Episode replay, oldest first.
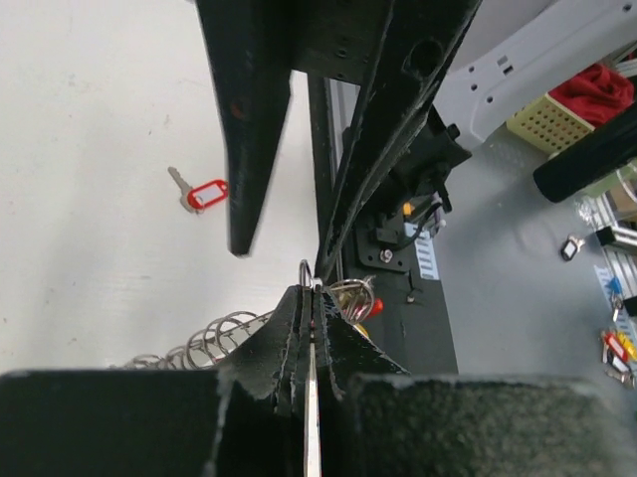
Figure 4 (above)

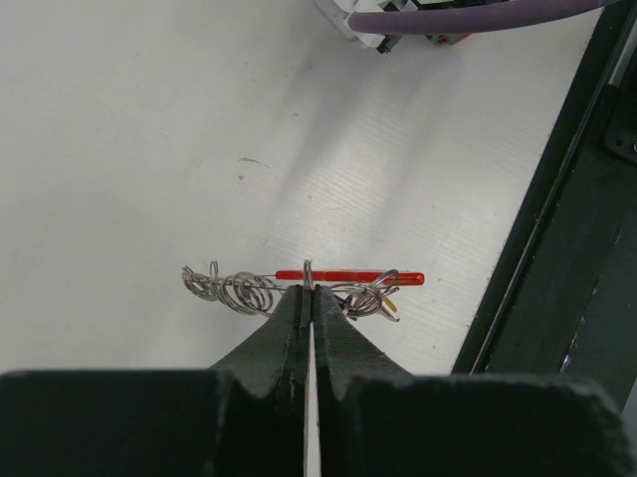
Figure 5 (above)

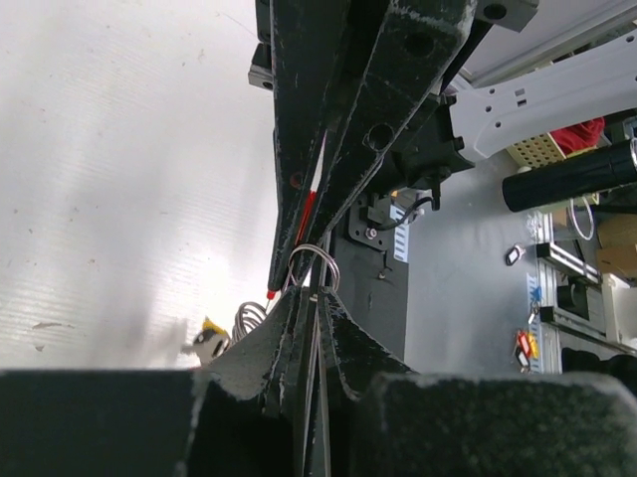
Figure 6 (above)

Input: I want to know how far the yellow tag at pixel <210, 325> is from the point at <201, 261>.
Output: ~0.058m.
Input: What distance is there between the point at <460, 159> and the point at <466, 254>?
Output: ~0.258m.
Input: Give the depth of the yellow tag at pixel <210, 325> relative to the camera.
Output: ~0.383m.
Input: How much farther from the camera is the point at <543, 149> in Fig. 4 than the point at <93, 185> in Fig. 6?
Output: 0.422m.
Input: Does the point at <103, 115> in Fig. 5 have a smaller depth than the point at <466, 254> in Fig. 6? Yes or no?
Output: Yes.
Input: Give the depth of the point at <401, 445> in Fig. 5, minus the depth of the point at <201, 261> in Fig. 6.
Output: -0.363m.
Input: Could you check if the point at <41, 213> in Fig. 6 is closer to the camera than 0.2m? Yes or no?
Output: No.
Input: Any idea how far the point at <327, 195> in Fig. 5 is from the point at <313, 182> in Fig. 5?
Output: ~0.016m.
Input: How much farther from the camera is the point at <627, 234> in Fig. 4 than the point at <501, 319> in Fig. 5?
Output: 0.359m.
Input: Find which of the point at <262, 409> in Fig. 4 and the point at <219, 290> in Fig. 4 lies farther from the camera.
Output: The point at <219, 290> in Fig. 4.
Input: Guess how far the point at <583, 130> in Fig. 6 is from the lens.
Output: ~0.835m.
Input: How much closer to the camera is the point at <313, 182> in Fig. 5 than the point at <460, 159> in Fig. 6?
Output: 0.081m.
